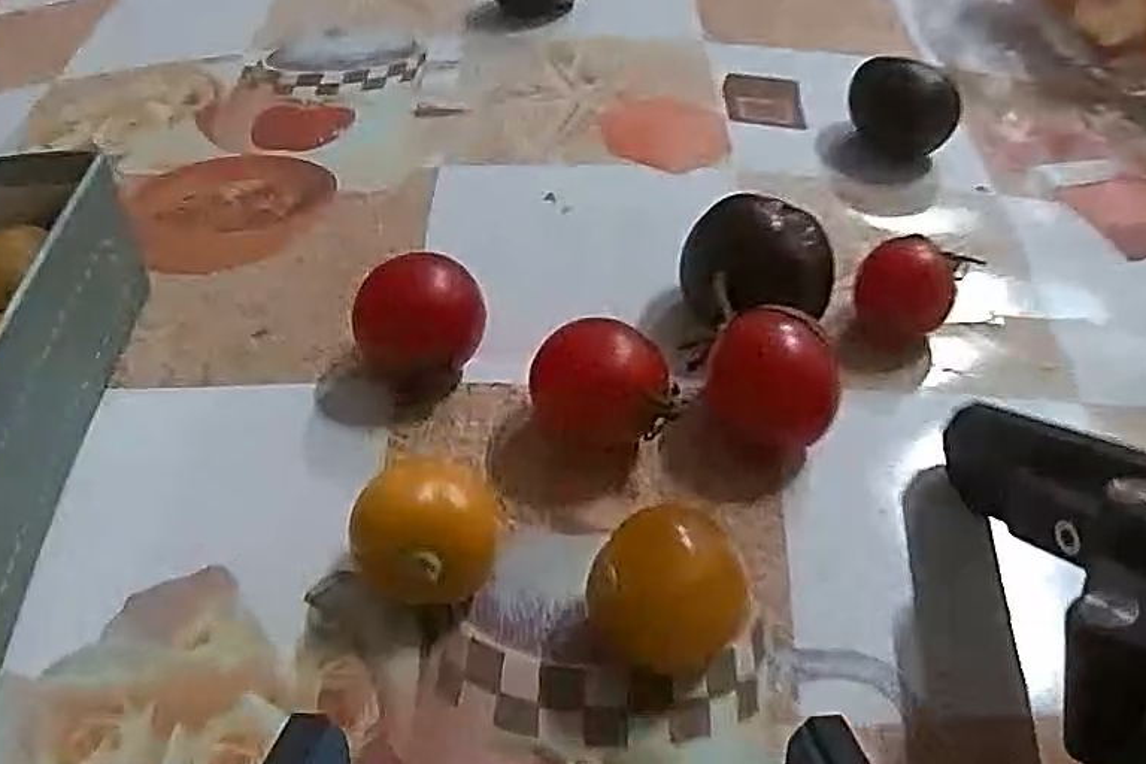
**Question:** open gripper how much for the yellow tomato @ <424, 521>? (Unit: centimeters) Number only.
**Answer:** 2.1

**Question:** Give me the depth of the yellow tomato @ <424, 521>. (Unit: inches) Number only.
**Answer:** 4.9

